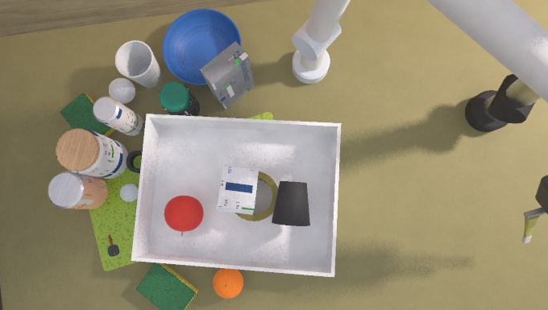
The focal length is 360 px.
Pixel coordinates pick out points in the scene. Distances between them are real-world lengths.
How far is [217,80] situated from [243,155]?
195 millimetres

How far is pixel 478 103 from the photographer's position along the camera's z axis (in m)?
0.77

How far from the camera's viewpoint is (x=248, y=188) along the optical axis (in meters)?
0.69

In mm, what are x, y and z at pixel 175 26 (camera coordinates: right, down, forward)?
(-222, -288, 802)

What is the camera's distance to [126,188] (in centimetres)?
74.9

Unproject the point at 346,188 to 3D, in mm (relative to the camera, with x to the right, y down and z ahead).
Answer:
(156, 72, 779)

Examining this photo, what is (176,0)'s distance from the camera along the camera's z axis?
1.02 m

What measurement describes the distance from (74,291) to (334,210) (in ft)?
1.94

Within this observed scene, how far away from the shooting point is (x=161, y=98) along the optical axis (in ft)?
2.35

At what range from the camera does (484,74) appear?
0.81 m

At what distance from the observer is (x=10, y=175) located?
2.616ft

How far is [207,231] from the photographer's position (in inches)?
30.18

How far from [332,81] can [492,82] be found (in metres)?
0.34

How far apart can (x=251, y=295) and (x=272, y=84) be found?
1.530ft

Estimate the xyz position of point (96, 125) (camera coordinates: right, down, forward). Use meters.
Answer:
(-0.398, -0.067, 0.784)

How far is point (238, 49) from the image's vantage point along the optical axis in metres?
0.66
